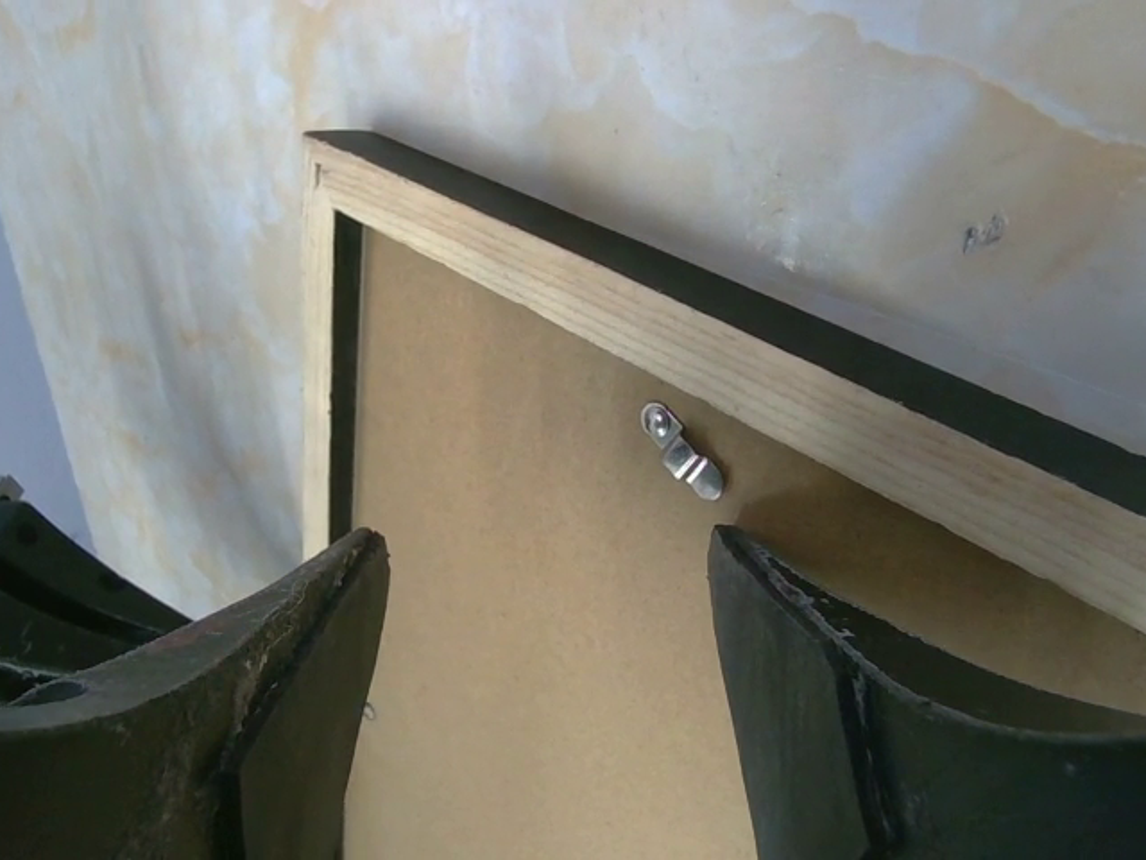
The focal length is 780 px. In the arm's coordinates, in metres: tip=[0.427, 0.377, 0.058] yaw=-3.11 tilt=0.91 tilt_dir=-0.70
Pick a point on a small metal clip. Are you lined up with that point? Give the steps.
Small metal clip: at (692, 466)
Spot straight below the gripper: (628, 505)
Offset right in the picture ≈ 0.016 m
Offset up in the picture ≈ 0.013 m
Picture right, in the arm's axes = (cos(yaw), sin(yaw)) = (cos(-3.11), sin(-3.11)) = (-1.000, -0.032)
Picture up, in the arm's axes = (-sin(yaw), cos(yaw)) = (0.032, -1.000)
Move = offset right · picture right + offset up · picture up = 0.016 · (-1.000, -0.032) + 0.013 · (0.032, -1.000) = (-0.016, -0.014) m
Target = tip + move = (0.427, 0.377) + (-0.016, -0.014) = (0.411, 0.363) m
Distance to move = √((-0.016)² + (-0.014)²) = 0.021 m
Lined up (within 0.02 m)? 0.021 ≥ 0.02, so no
